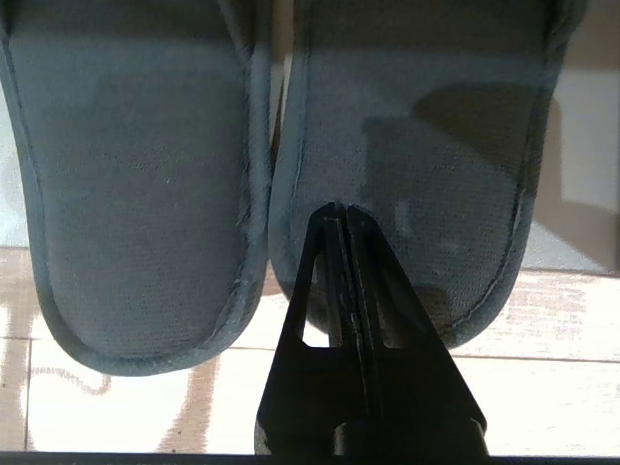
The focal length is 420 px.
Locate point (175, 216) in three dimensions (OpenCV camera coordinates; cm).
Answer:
(-4.0, -0.5, 12.3)

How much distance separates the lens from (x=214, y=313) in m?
0.123

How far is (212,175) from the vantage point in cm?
12.6

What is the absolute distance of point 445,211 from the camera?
13.1cm

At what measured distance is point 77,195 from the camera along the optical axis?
0.403 ft

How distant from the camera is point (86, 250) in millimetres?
122

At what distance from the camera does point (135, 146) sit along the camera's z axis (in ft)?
0.409

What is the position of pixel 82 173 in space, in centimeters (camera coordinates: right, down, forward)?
(-6.8, -1.8, 12.3)

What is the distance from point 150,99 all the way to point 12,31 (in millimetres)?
50

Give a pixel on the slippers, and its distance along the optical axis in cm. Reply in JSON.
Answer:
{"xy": [153, 194], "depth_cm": 12.3}

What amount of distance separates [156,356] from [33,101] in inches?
3.37

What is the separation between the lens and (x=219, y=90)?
131 millimetres

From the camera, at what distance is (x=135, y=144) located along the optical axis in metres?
0.125

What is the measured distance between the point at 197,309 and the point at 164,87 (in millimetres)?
68

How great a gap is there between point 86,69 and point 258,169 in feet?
0.198
